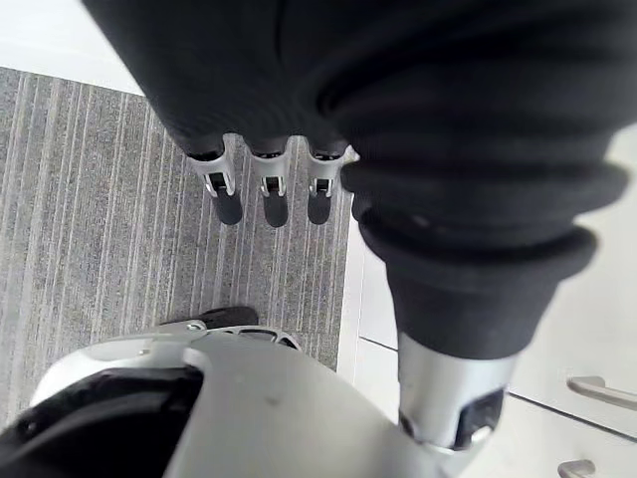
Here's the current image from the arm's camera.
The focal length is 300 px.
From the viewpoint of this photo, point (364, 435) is 77 mm away.
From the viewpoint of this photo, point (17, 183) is 478 mm away.
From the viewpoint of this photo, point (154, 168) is 538 mm away.
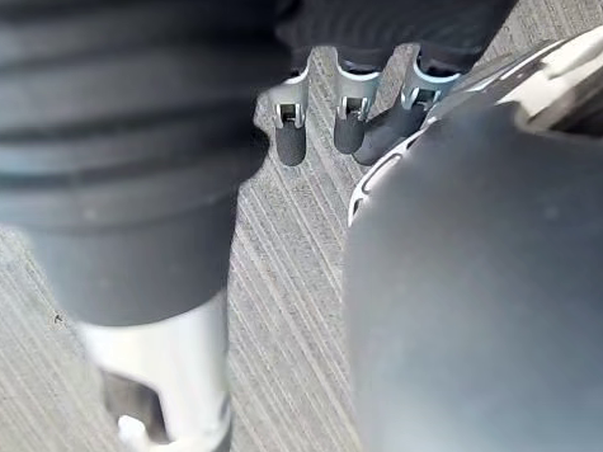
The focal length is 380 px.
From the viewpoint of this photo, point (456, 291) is 81 mm away.
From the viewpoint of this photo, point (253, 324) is 706 mm away.
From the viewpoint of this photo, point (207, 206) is 61 mm away.
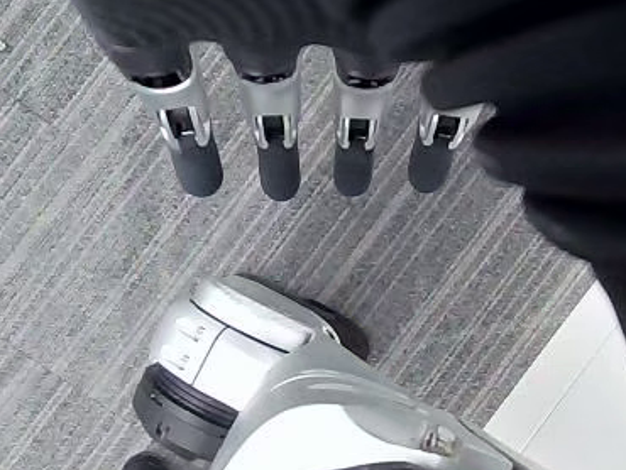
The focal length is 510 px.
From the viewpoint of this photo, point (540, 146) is 64 mm away.
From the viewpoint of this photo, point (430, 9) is 65 mm away.
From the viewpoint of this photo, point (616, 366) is 513 mm away.
